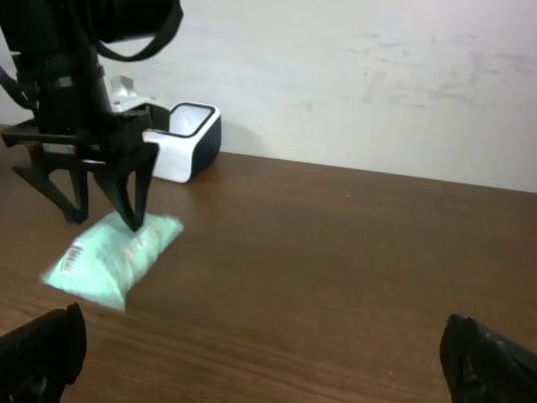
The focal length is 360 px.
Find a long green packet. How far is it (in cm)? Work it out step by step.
Pixel: (109, 258)
Edges: (84, 232), (143, 275)
Size in the image = sqrt((143 - 84)^2 + (275 - 232)^2) = 73 px
Physical size ≈ 6.8 cm
Depth = focal length * physical size / size in the image = 360 * 6.8 / 73 = 33.5 cm
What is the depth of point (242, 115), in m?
0.621
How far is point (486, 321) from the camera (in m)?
0.328
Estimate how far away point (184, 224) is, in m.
0.451
